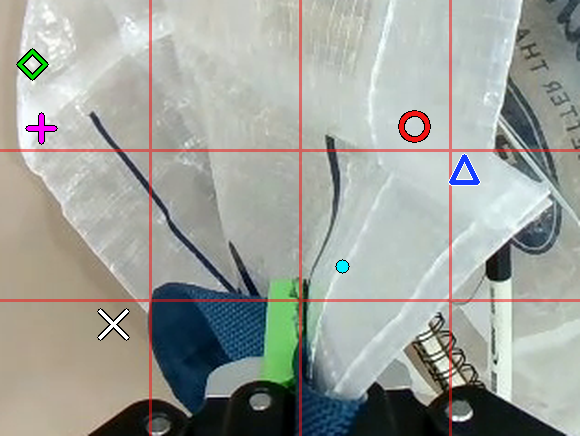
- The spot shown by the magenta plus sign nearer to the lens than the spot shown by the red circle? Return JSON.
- {"value": false}
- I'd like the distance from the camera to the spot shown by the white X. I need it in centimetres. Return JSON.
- {"value_cm": 31.9}
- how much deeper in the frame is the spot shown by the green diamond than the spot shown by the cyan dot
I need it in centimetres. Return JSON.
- {"value_cm": 15.9}
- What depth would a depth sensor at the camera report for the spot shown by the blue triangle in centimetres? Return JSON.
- {"value_cm": 10.5}
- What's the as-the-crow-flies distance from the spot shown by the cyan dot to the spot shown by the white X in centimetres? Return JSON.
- {"value_cm": 22.3}
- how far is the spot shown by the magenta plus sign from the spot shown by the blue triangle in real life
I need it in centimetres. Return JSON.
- {"value_cm": 23.7}
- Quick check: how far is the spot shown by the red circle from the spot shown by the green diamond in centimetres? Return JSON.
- {"value_cm": 22.6}
